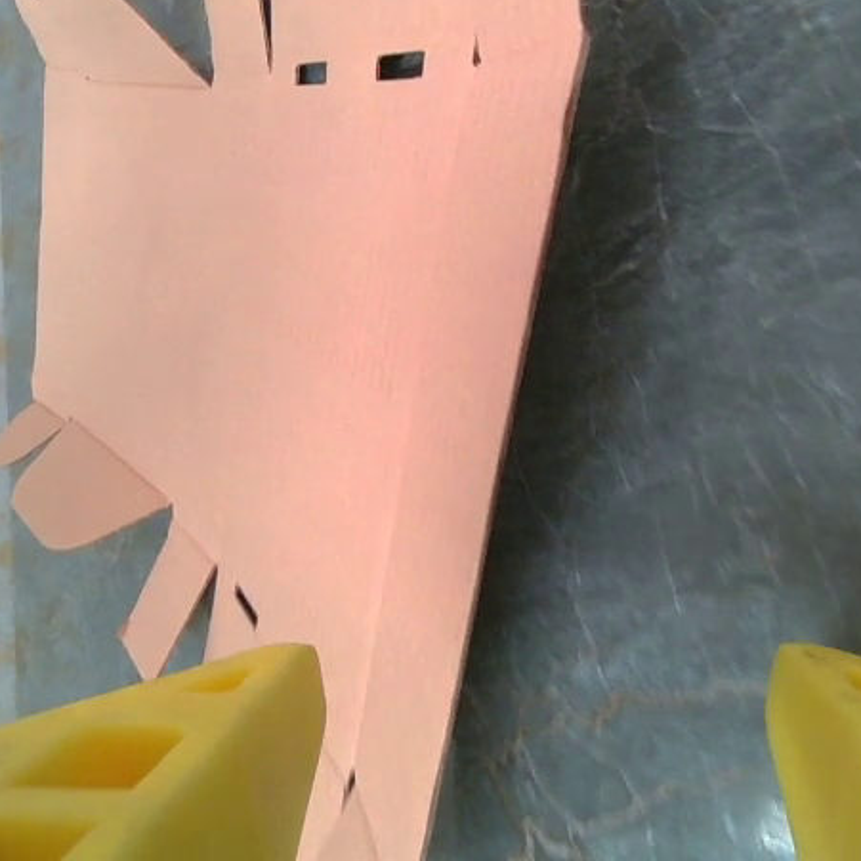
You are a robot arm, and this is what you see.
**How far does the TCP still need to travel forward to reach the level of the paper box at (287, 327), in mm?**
about 116 mm

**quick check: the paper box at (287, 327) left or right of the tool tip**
left

